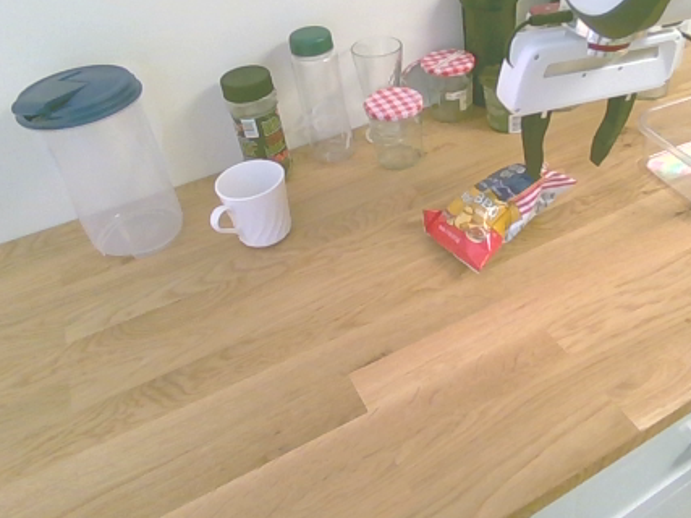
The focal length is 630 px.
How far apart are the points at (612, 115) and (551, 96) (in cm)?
10.8
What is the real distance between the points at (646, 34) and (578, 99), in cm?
8.8
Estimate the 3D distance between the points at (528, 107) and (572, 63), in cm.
5.8
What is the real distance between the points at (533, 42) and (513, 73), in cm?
3.3
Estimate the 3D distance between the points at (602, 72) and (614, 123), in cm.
8.5
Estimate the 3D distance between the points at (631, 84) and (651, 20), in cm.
22.3
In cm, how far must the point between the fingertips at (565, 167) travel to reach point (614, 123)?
7.3
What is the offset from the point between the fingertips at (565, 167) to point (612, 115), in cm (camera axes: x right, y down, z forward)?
4.5, -5.5, -3.3
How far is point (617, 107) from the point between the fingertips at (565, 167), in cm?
8.9
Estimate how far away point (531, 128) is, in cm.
65.9
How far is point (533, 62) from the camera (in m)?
0.581
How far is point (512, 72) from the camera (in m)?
0.595
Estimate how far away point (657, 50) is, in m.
0.646
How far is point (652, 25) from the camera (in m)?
0.451
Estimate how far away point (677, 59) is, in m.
0.655
